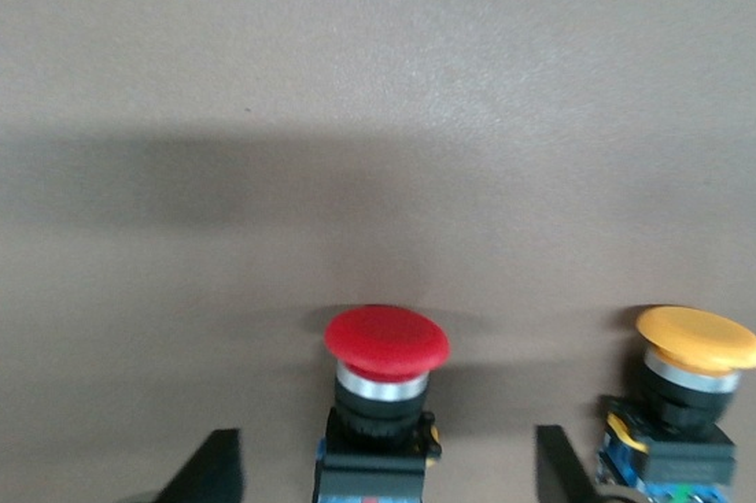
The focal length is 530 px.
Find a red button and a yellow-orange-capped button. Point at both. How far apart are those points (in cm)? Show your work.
Red button: pixel (387, 343), depth ≈ 15.6 cm
Yellow-orange-capped button: pixel (699, 340), depth ≈ 16.9 cm
Gap in the image plane ≈ 9.9 cm
Depth gap = 16.9 - 15.6 = 1.3 cm
Straight-line distance = √(gap in the image plane² + depth gap²) = √(9.9² + 1.3²) = 10.0 cm
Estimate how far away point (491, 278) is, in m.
0.182
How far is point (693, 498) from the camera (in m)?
0.180
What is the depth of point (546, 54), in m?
0.167
